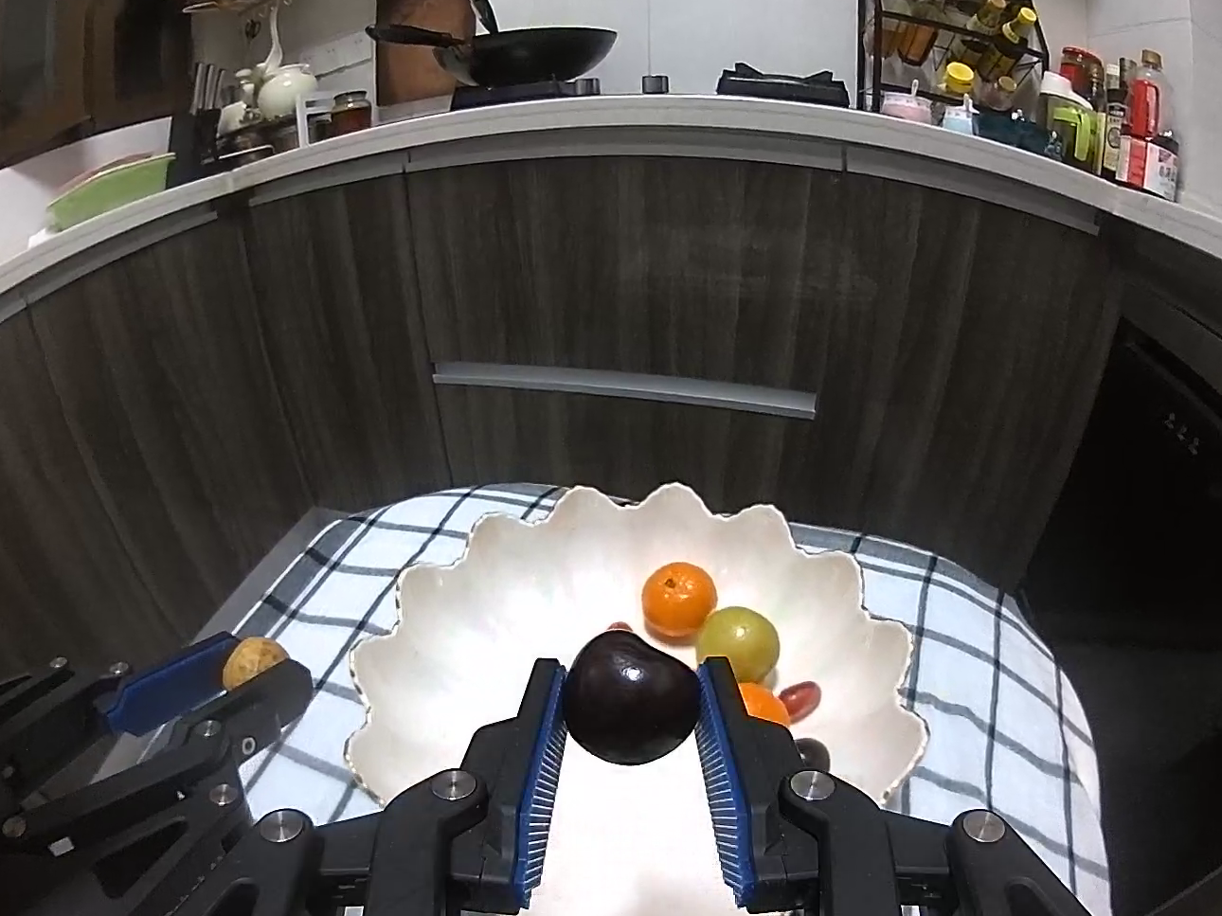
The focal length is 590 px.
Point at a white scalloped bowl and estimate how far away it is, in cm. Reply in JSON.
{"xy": [629, 875], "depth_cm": 24.0}
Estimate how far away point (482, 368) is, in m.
0.860
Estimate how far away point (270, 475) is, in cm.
100.3
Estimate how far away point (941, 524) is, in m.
0.826
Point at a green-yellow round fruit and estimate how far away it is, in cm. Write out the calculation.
Position in the image: (734, 632)
Edge pixels: (703, 625), (776, 661)
Apparent size = sqrt((776 - 703)^2 + (661 - 625)^2) = 81 px
True size: about 4.5 cm
Depth = focal length * true size / apparent size = 590 * 4.5 / 81 = 32.8 cm
